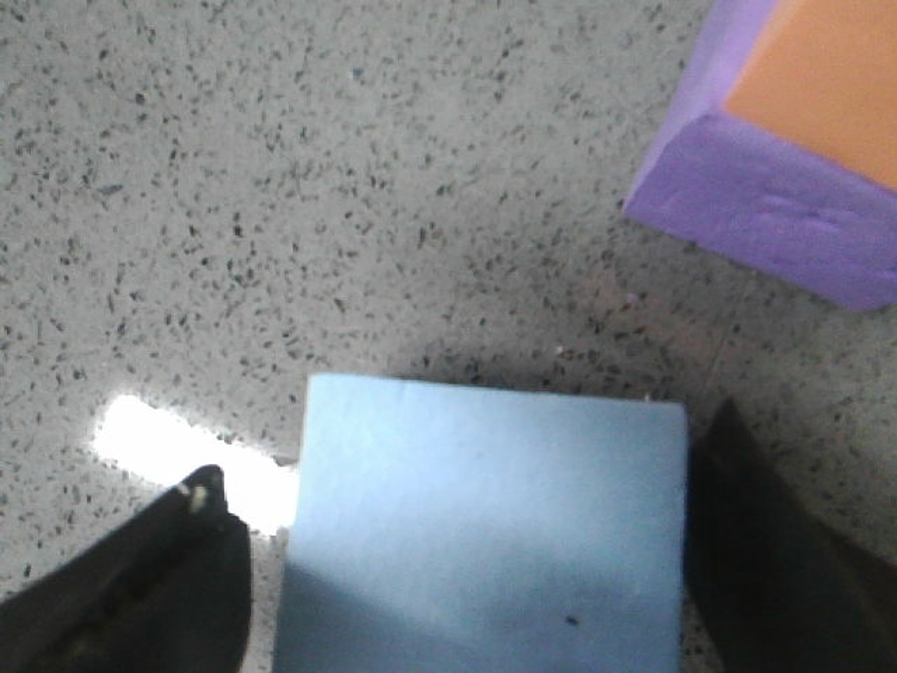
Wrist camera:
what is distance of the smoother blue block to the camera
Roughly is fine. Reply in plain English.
Relative to the camera, the smoother blue block sits at a depth of 4 inches.
